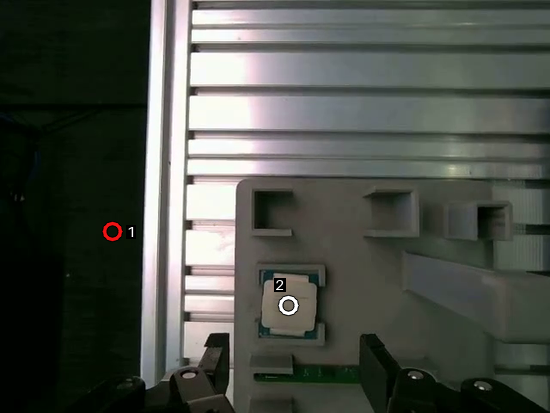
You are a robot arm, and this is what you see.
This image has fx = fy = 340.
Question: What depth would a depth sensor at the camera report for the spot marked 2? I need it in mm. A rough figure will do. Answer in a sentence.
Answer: The picture puts the spot marked 2 at a depth of 272 mm.

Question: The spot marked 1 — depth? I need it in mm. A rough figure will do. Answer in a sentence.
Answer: The distance from the camera to the spot marked 1 is 1151 mm.

